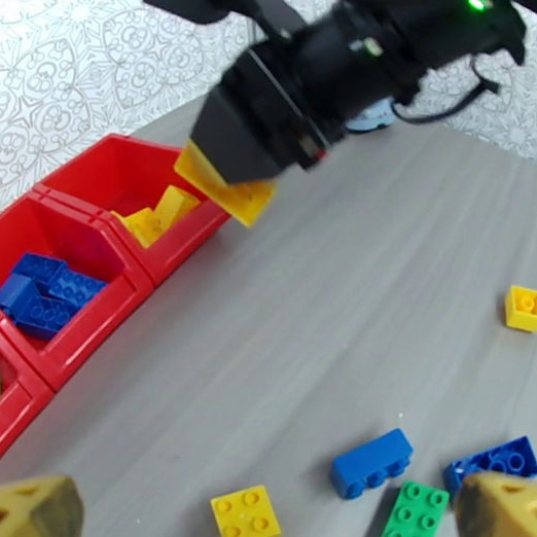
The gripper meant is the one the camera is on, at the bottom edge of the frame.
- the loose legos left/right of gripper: Right.
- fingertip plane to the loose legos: 0.107 m.
